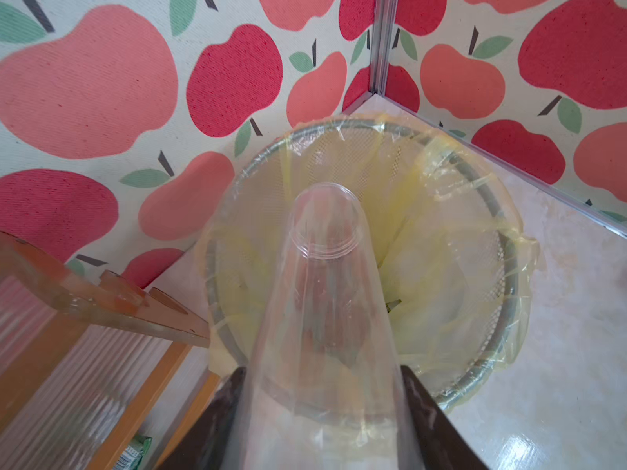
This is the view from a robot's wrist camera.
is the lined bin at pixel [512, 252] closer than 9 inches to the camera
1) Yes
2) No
1)

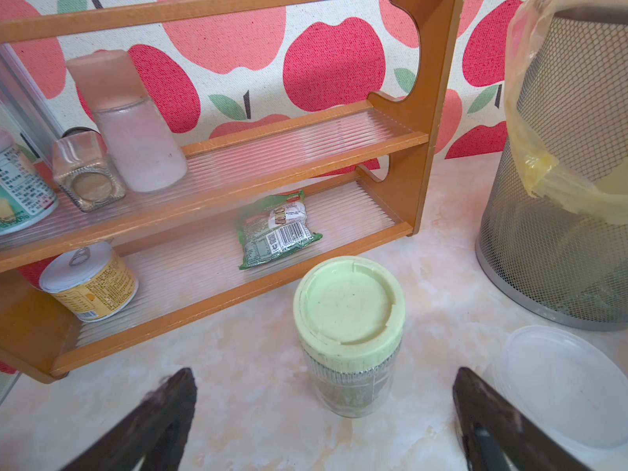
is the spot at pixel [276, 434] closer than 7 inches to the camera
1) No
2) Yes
1)

